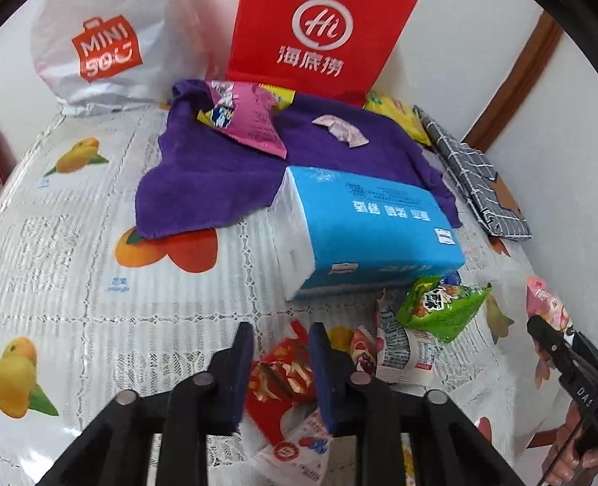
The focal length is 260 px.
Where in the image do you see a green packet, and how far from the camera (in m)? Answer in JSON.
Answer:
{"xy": [442, 305], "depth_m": 0.171}

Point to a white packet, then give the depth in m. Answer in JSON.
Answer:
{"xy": [404, 349], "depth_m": 0.159}

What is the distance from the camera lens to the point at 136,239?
17.0 cm

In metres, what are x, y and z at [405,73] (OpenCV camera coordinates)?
(0.239, -0.375, 0.441)

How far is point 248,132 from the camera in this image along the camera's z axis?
245 millimetres

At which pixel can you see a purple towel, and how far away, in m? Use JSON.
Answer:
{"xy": [218, 183], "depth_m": 0.182}

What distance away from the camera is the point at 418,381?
0.161 m

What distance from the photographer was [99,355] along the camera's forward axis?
0.377ft

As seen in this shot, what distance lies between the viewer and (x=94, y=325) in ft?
0.406

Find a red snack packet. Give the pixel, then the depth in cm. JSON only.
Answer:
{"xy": [281, 376], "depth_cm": 12.3}

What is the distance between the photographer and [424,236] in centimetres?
18.5

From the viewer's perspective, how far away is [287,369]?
0.410 ft

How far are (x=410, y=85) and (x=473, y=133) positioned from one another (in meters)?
0.287

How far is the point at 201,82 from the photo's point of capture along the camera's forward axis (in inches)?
10.92

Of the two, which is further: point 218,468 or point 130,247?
point 130,247

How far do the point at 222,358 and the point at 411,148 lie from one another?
39.1cm

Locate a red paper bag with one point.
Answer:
(323,32)

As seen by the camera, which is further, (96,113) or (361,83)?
(361,83)

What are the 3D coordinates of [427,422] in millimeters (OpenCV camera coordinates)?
(40, 51, 55)

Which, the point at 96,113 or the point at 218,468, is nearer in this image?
the point at 218,468

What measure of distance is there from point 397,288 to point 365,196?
0.258ft

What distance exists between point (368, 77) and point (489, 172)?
419mm

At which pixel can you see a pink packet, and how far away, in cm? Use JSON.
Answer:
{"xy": [251, 120], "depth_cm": 23.6}
